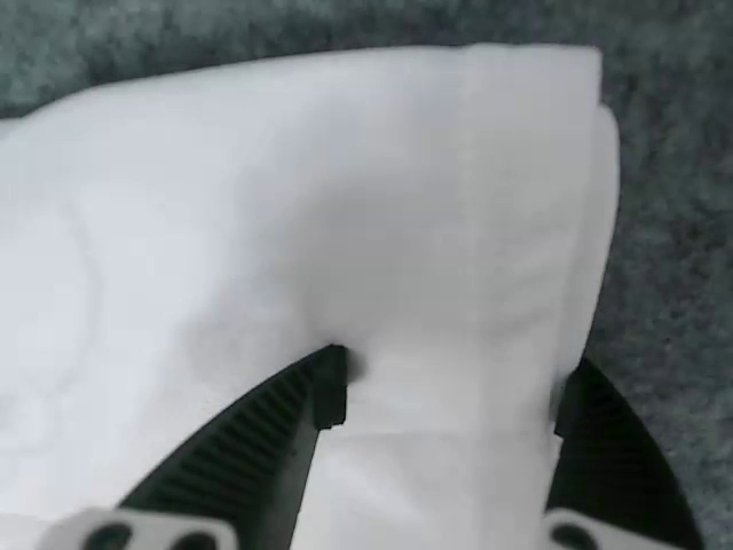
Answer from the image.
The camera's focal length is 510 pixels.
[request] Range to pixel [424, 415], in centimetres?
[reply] 12.1 centimetres
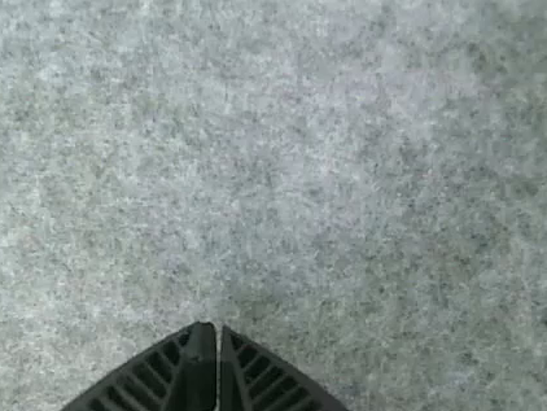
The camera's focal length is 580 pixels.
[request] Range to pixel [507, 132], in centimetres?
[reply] 14.6 centimetres
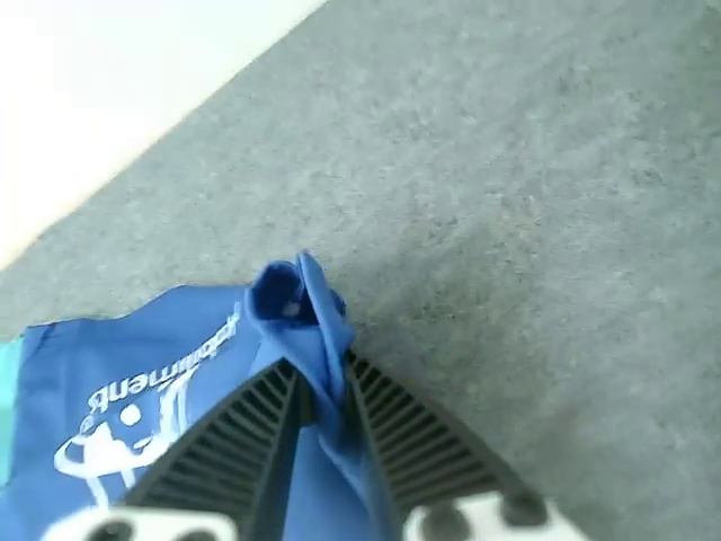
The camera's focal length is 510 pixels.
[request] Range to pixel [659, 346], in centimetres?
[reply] 29.3 centimetres
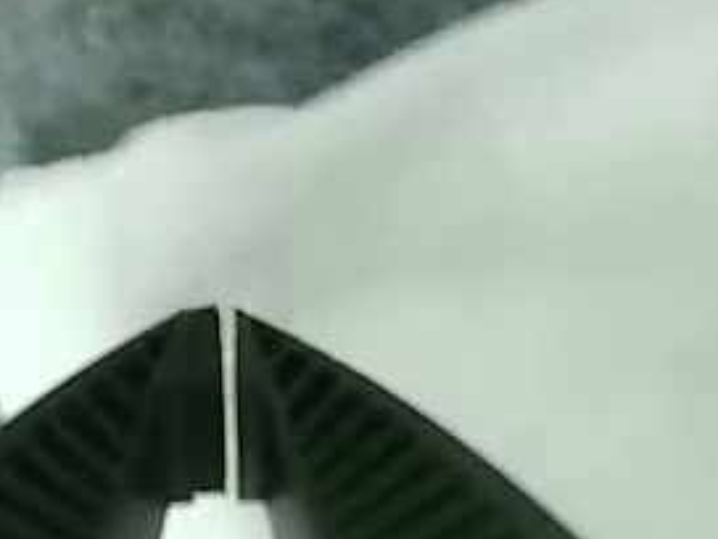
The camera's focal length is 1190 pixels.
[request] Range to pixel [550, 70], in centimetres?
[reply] 14.8 centimetres
